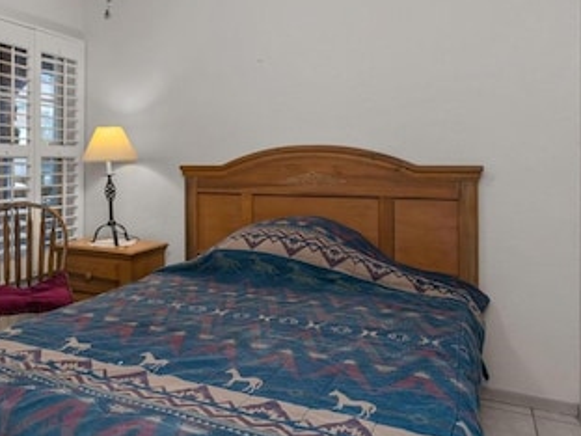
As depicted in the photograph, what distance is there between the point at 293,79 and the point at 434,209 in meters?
1.08

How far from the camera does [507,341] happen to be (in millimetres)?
2930

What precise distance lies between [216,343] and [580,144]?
1.96 meters

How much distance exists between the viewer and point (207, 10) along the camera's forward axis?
10.9 ft

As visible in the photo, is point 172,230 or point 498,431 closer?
point 498,431

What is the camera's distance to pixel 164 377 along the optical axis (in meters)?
1.52

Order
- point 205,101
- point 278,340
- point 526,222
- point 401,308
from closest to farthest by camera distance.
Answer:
point 278,340 → point 401,308 → point 526,222 → point 205,101

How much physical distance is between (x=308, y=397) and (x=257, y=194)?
188cm

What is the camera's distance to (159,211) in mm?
3549

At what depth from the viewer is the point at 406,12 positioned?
2.94m

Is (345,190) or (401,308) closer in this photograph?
(401,308)

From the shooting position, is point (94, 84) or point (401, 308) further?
point (94, 84)

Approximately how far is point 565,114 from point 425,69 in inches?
26.3

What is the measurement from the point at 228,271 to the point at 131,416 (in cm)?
157

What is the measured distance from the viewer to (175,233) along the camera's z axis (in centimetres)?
353

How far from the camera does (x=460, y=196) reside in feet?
9.51

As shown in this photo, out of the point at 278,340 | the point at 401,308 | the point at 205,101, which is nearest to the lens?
the point at 278,340

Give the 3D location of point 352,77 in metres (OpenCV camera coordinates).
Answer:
(0.33, -0.80, 3.06)

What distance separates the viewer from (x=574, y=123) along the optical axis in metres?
2.74

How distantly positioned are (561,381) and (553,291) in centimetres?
42

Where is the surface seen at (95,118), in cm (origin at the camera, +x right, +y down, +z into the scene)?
(-143, -73, 366)

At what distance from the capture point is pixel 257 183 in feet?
10.6

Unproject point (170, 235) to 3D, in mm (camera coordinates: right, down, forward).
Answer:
(-825, 116, 3542)
